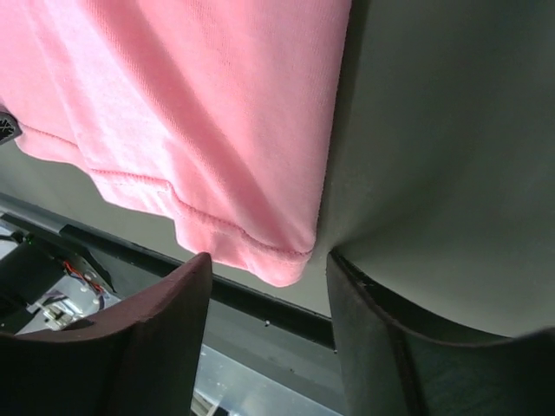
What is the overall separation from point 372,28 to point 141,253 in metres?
0.287

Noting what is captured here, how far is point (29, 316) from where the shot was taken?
15.16 inches

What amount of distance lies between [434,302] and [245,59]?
4.58 inches

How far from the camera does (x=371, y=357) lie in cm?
8.3

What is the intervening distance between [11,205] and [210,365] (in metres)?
0.317

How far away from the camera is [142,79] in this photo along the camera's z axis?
0.369 ft

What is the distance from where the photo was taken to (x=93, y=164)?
0.164 meters

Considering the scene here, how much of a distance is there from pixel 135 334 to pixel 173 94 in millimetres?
81

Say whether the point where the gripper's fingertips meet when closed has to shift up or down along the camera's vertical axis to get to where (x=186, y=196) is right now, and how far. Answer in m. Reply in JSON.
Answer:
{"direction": "up", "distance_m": 0.026}

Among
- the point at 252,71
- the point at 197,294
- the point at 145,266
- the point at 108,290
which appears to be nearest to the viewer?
the point at 252,71

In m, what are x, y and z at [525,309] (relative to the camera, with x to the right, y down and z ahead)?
(0.085, 0.034, 0.116)

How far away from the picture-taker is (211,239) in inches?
5.99

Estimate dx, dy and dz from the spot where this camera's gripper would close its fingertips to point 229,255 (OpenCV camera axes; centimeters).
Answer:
(-1.8, 0.0, 0.5)

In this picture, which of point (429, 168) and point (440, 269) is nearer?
point (429, 168)

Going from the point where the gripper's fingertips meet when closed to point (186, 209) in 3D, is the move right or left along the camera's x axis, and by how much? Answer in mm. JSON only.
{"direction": "left", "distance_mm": 36}

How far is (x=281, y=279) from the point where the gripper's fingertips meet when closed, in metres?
0.012

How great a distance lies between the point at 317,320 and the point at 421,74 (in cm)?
17.5

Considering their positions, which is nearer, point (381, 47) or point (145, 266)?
point (381, 47)

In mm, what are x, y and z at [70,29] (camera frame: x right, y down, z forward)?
(-74, -65, 120)

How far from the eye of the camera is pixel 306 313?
0.736 ft

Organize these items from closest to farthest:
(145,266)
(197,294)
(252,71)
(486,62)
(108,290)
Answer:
(486,62), (252,71), (197,294), (145,266), (108,290)

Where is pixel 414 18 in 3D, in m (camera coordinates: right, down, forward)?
(0.030, -0.042, 0.074)

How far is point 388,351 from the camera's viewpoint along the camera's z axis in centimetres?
7.1

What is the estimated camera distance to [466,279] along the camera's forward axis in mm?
120

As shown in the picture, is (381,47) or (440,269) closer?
(381,47)

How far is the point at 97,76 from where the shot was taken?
0.130 meters

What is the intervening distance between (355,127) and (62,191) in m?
0.266
